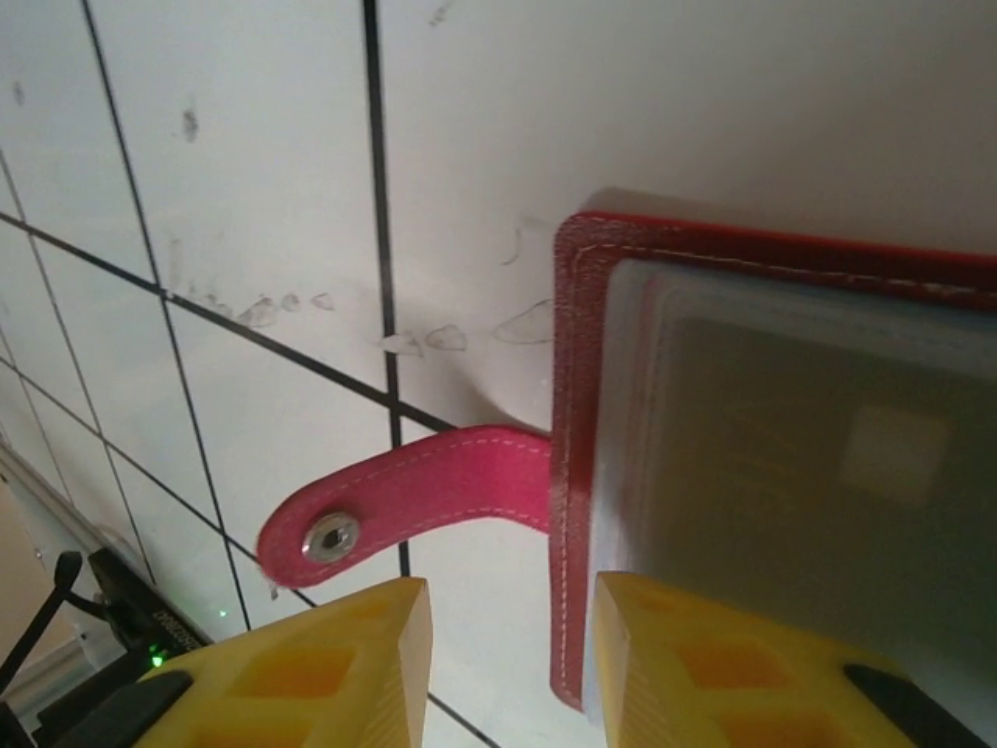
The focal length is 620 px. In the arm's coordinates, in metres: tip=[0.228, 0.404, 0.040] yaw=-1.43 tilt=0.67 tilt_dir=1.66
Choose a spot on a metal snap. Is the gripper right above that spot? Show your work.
Metal snap: at (332, 538)
Going straight down, the gripper lands at: (582, 538)
Gap right in the picture ≈ -0.033 m
Gap up in the picture ≈ 0.003 m
Picture right, in the arm's axes = (cos(yaw), sin(yaw)) = (cos(-1.43), sin(-1.43)) = (0.140, -0.990)
Picture up, in the arm's axes = (-sin(yaw), cos(yaw)) = (0.990, 0.140)
Move = gap right · picture right + gap up · picture up = -0.033 · (0.140, -0.990) + 0.003 · (0.990, 0.140) = (-0.002, 0.033) m
Target = tip + move = (0.228, 0.404) + (-0.002, 0.033) = (0.226, 0.437) m
Distance to move = √((-0.002)² + 0.033²) = 0.033 m
Lined up (within 0.02 m)? 0.033 ≥ 0.02, so no
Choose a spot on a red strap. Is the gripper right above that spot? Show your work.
Red strap: at (422, 490)
Going straight down, the gripper lands at: (582, 538)
Gap right in the picture ≈ -0.029 m
Gap up in the picture ≈ 0.004 m
Picture right, in the arm's axes = (cos(yaw), sin(yaw)) = (cos(-1.43), sin(-1.43)) = (0.140, -0.990)
Picture up, in the arm's axes = (-sin(yaw), cos(yaw)) = (0.990, 0.140)
Move = gap right · picture right + gap up · picture up = -0.029 · (0.140, -0.990) + 0.004 · (0.990, 0.140) = (0.000, 0.029) m
Target = tip + move = (0.228, 0.404) + (0.000, 0.029) = (0.228, 0.433) m
Distance to move = √(0.000² + 0.029²) = 0.029 m
Lined up (within 0.02 m)? 0.029 ≥ 0.02, so no
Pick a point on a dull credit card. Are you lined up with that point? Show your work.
Dull credit card: at (812, 515)
Going straight down, the gripper lands at: (582, 538)
Gap right in the picture ≈ 0.034 m
Gap up in the picture ≈ 0.022 m
Picture right, in the arm's axes = (cos(yaw), sin(yaw)) = (cos(-1.43), sin(-1.43)) = (0.140, -0.990)
Picture up, in the arm's axes = (-sin(yaw), cos(yaw)) = (0.990, 0.140)
Move = gap right · picture right + gap up · picture up = 0.034 · (0.140, -0.990) + 0.022 · (0.990, 0.140) = (0.027, -0.031) m
Target = tip + move = (0.228, 0.404) + (0.027, -0.031) = (0.255, 0.373) m
Distance to move = √(0.027² + (-0.031)²) = 0.041 m
Lined up (within 0.02 m)? 0.041 ≥ 0.02, so no
